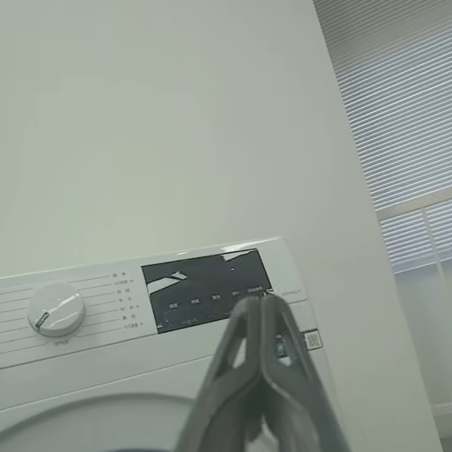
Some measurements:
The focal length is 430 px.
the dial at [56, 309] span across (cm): 5.6
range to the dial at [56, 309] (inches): 17.3
